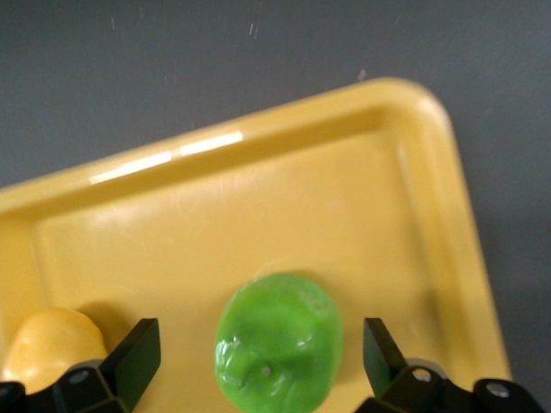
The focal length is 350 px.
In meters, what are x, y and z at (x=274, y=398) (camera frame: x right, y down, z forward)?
(0.000, 0.097, 0.174)

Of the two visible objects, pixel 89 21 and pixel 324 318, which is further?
pixel 89 21

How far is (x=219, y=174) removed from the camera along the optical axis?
0.785 feet

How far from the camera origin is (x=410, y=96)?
0.195 metres

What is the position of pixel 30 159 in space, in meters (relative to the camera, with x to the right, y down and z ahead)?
(-0.188, -0.036, 0.263)

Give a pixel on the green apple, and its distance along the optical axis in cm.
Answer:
[278,346], 17.5 cm

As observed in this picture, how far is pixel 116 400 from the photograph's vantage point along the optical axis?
0.296 ft

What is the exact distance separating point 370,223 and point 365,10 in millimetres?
138

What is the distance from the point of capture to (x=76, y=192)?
0.233 m

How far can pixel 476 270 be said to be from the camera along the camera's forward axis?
0.191 metres

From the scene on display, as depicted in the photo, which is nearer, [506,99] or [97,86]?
[506,99]

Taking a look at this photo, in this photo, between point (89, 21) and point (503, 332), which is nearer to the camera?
point (503, 332)

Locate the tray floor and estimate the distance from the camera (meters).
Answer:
(256, 216), 0.236 meters

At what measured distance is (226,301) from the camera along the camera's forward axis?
24.1 centimetres

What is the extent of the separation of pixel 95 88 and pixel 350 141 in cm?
18.9

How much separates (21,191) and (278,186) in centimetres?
17.3

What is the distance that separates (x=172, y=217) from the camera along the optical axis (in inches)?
9.67

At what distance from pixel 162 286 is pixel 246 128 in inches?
5.03

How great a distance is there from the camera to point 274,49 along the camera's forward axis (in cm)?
23.3
